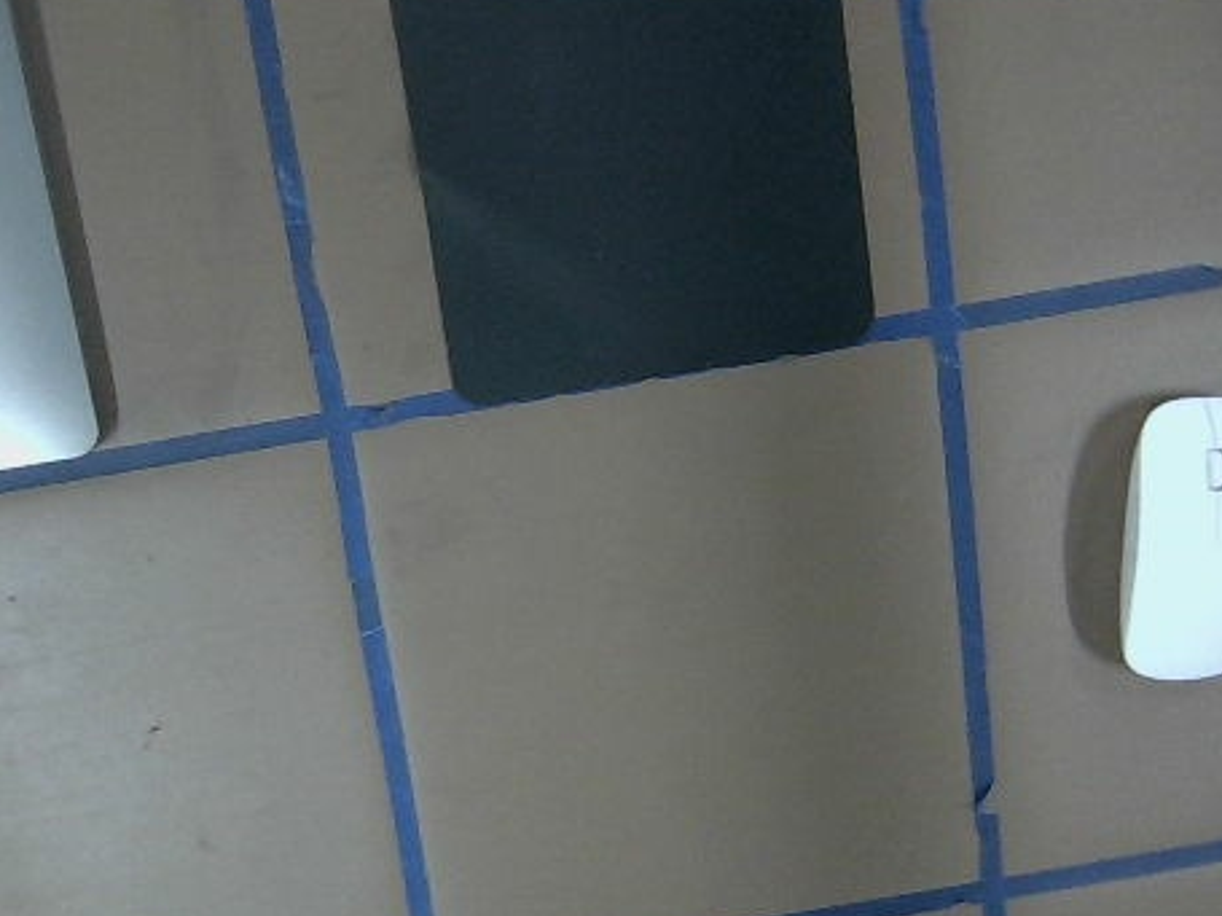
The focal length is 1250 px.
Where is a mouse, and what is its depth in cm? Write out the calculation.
Location: (1207, 490)
Opposite edges: (1195, 678), (1213, 399)
Span in pixels = √((1213 − 1195)² + (678 − 399)²) = 280 px
Actual span ≈ 10.8 cm
Depth = focal length × actual span / span in pixels = 1250 × 10.8 / 280 = 48.2 cm
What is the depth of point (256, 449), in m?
0.475
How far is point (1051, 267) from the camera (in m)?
0.471
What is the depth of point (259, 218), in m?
0.461
